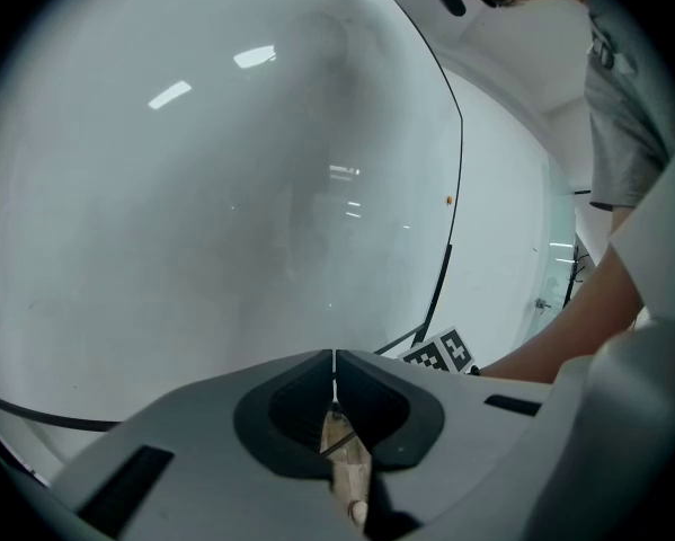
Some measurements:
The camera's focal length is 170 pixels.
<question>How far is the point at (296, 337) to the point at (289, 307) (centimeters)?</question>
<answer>approximately 4.6 centimeters</answer>
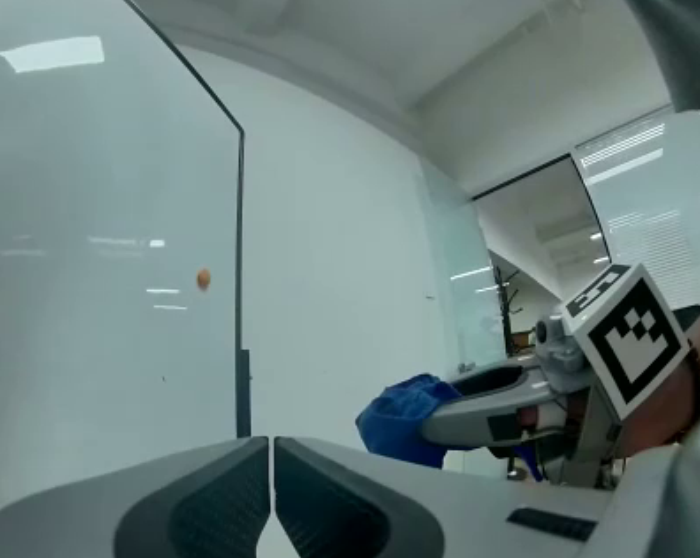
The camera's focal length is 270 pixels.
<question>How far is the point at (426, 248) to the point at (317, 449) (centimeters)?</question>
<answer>approximately 156.8 centimeters</answer>
